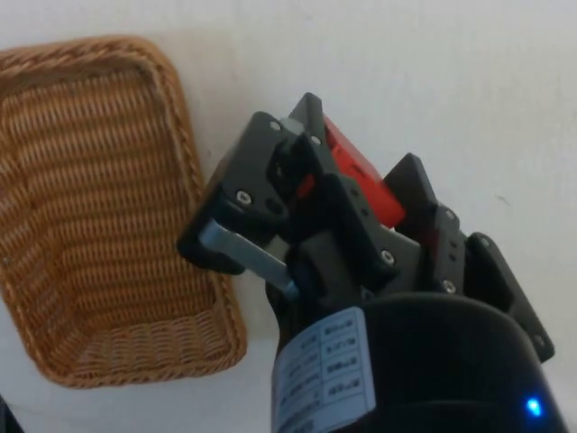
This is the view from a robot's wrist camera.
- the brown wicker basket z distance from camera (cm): 45.1
